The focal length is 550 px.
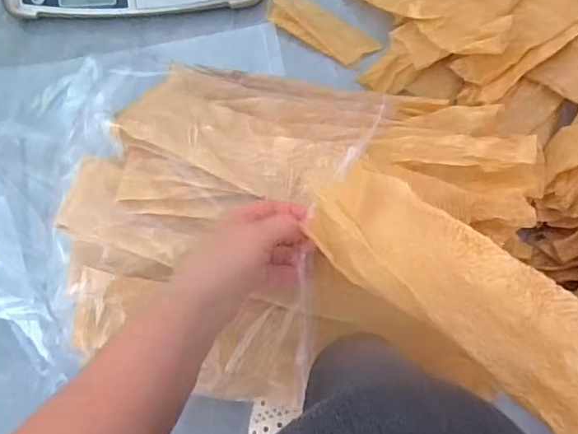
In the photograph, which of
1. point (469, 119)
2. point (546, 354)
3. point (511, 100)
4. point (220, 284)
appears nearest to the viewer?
point (546, 354)

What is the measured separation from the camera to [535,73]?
2.183 ft

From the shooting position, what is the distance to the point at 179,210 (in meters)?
0.504

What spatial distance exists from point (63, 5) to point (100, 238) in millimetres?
378

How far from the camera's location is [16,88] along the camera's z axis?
0.696 meters

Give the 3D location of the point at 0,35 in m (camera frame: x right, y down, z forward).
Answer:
(-0.383, -0.244, 0.726)

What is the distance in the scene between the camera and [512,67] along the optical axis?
654mm

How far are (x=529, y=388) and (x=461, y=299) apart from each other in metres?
0.062

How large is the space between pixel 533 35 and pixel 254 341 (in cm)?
49.0

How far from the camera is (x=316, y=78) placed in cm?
70.7

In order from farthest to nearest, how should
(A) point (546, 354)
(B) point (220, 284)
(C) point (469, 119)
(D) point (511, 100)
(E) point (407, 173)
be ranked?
(D) point (511, 100), (C) point (469, 119), (E) point (407, 173), (B) point (220, 284), (A) point (546, 354)

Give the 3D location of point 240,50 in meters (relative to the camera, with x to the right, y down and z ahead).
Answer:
(-0.064, -0.220, 0.711)

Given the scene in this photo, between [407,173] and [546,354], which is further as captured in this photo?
[407,173]

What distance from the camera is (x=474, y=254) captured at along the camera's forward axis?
0.365m

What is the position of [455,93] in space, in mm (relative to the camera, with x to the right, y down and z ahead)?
(208, -156, 672)

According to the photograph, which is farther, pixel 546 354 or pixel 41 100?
pixel 41 100

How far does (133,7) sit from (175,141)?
1.015 feet

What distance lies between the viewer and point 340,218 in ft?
1.380

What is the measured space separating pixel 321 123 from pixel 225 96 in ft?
0.332

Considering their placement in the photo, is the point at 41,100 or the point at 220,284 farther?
the point at 41,100

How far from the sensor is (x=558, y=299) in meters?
0.347

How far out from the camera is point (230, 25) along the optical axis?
72.5 centimetres

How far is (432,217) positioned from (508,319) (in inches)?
3.19
